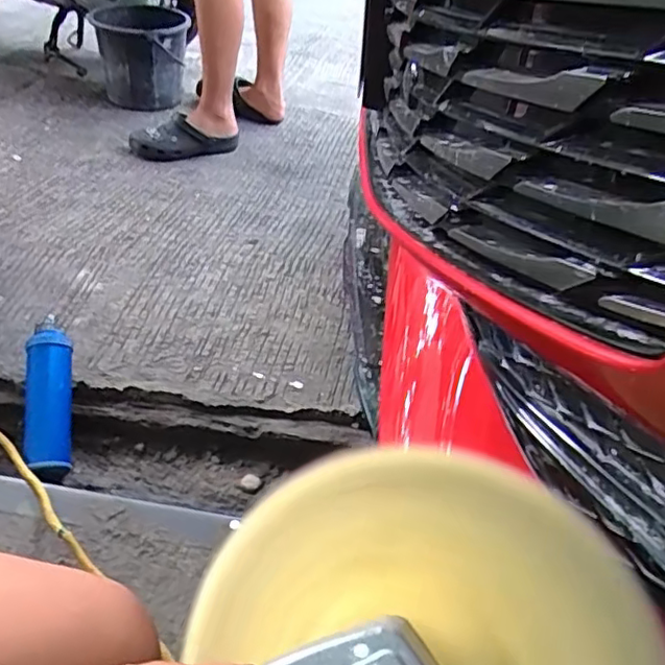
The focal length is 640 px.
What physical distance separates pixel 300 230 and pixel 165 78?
0.651m

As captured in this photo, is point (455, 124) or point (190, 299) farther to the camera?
point (190, 299)

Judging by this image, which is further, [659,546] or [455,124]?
[455,124]

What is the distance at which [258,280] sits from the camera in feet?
3.883

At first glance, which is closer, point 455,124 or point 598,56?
point 598,56

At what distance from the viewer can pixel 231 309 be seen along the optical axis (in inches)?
43.46

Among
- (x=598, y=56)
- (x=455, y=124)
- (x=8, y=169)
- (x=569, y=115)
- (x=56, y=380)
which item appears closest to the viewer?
(x=598, y=56)

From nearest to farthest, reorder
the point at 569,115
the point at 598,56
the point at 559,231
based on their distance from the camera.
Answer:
the point at 598,56 → the point at 569,115 → the point at 559,231

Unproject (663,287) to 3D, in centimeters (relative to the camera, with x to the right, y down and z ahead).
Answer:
(13.0, -1.8, 25.6)

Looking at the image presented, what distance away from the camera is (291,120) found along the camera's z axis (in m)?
1.853

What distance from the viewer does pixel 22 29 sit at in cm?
213.2

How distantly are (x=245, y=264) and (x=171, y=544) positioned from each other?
23.52 inches

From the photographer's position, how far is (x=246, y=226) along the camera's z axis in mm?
1334

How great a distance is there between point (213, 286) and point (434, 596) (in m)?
0.907

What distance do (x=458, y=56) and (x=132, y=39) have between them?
4.907 feet

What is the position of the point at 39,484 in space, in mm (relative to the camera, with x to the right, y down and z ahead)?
(-368, 191, 801)

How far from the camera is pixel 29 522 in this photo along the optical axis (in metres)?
0.777

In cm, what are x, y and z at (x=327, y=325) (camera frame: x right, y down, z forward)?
(-0.9, -1.2, 108.1)

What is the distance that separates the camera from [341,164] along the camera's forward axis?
160.6cm

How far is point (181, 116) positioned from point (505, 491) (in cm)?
146.4

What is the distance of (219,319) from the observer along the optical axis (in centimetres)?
107.9

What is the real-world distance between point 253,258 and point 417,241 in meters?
0.836

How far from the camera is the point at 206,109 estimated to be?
1533 mm
